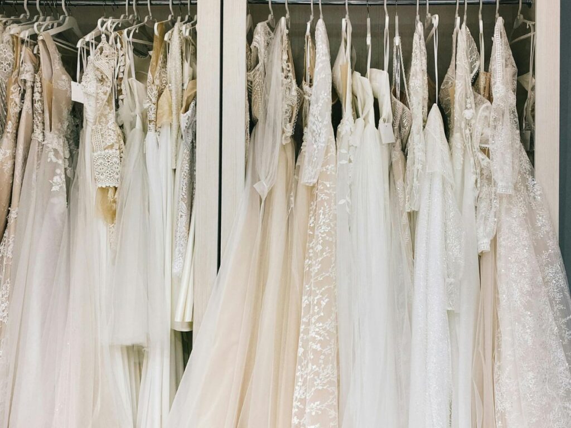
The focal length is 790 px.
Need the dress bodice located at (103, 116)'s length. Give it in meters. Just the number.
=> 0.495
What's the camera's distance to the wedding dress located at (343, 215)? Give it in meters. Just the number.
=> 2.511
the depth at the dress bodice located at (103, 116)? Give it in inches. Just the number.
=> 103.9
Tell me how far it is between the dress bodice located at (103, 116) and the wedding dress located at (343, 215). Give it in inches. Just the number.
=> 34.1
